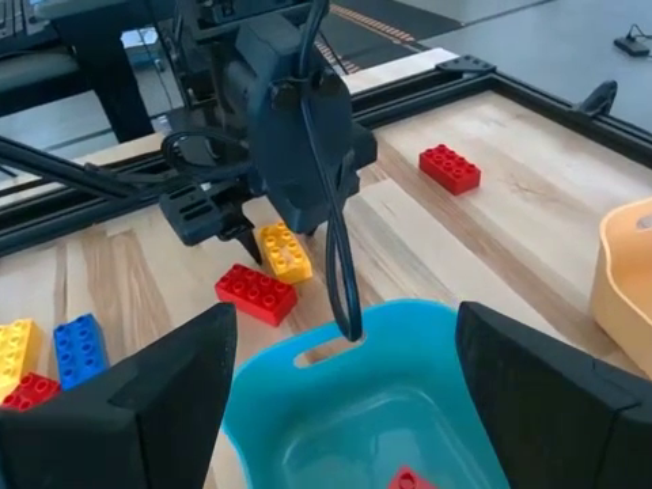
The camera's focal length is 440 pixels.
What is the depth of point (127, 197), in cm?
49.1
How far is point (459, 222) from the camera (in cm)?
42.3
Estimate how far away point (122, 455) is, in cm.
5.4
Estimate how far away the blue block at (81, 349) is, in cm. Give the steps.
True size ≈ 3.6 cm
Opposite edges: (56, 356), (103, 345)
Apparent size = √((103 − 56)² + (356 − 345)²) = 48 px
Distance from the camera = focal length × true size ÷ apparent size = 440 × 3.6 ÷ 48 = 33.0 cm
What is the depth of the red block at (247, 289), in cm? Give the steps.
True size ≈ 6.6 cm
Opposite edges: (221, 278), (289, 309)
Apparent size = √((289 − 221)² + (309 − 278)²) = 75 px
Distance from the camera = focal length × true size ÷ apparent size = 440 × 6.6 ÷ 75 = 38.7 cm
